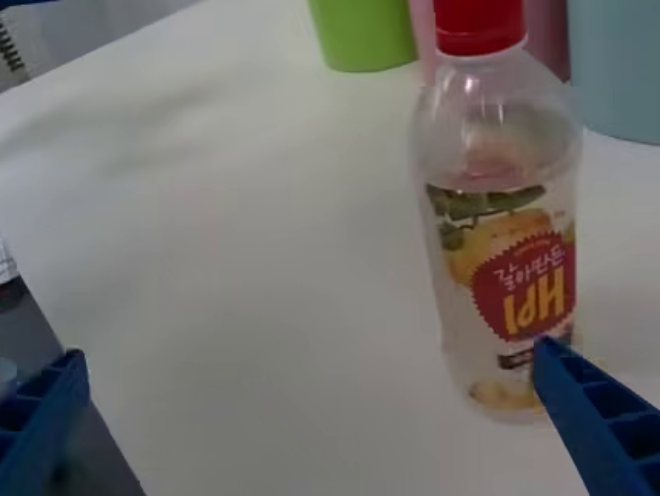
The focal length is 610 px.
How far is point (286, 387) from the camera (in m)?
0.346
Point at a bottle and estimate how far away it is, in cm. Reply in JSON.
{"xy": [497, 151], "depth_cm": 21.6}
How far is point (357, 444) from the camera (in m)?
0.305
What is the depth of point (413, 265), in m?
0.403
